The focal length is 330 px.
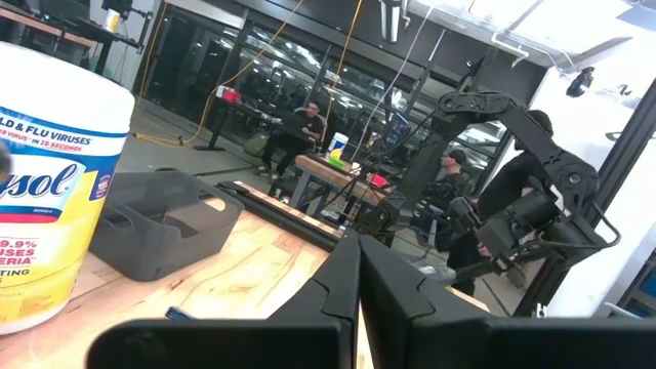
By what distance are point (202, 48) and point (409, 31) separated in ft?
8.739

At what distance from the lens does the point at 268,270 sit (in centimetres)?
53.8

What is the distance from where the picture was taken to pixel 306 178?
203.2 cm

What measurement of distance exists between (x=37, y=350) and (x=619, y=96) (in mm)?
4508

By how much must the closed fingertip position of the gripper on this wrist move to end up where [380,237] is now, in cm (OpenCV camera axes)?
(10.1, 9.1, 63.1)

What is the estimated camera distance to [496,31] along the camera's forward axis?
366.6 cm

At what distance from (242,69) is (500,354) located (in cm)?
468.7

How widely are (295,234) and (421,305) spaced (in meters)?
0.685

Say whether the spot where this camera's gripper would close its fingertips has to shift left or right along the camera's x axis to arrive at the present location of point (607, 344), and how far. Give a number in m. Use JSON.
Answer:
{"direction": "right", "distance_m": 0.020}

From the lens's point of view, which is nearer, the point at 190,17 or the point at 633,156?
the point at 633,156

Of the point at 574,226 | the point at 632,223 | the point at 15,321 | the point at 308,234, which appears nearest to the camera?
the point at 15,321

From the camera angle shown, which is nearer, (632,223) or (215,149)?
(632,223)

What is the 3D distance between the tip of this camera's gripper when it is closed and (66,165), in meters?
0.234

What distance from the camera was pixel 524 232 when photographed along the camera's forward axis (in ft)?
1.815

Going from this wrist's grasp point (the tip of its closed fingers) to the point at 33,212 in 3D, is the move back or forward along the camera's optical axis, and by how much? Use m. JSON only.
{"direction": "forward", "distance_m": 0.120}

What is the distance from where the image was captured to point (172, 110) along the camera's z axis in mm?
4436

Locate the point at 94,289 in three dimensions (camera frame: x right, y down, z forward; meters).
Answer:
(-0.244, 0.105, 0.340)

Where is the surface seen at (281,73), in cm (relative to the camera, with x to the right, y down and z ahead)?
(-62.0, -144.1, 416.5)

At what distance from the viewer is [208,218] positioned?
515 mm

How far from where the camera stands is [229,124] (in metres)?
4.190

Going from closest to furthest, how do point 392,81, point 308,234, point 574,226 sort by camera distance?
1. point 574,226
2. point 308,234
3. point 392,81

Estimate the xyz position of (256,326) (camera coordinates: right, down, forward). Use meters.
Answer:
(-0.008, 0.015, 0.035)

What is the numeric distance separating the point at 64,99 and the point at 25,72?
25 mm

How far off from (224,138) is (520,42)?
3617 millimetres

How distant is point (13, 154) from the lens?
0.212 m

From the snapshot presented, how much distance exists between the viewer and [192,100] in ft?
14.405

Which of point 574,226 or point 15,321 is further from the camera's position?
point 574,226
